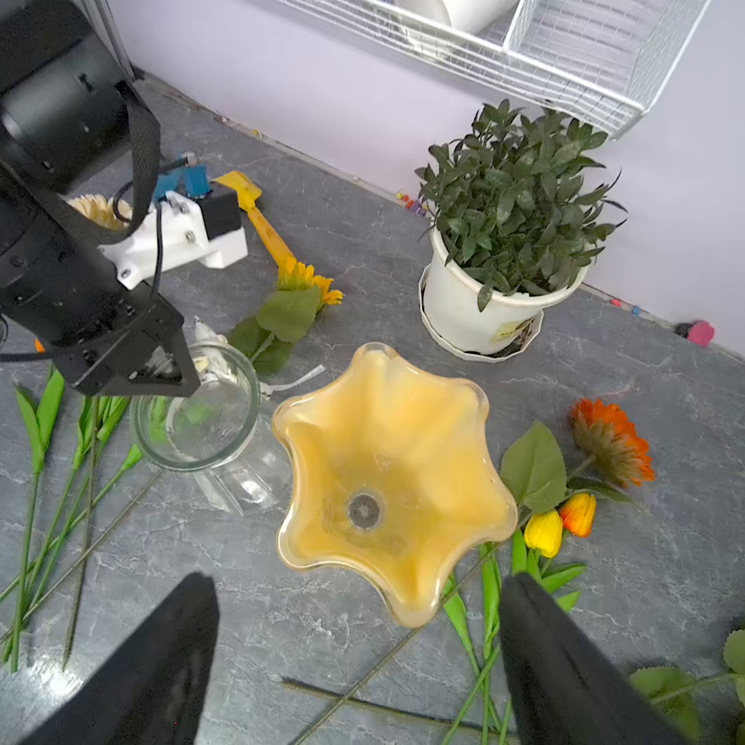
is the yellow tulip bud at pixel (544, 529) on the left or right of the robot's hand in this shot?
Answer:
right
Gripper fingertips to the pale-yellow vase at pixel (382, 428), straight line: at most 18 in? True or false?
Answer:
true
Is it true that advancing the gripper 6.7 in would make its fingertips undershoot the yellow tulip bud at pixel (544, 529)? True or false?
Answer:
true
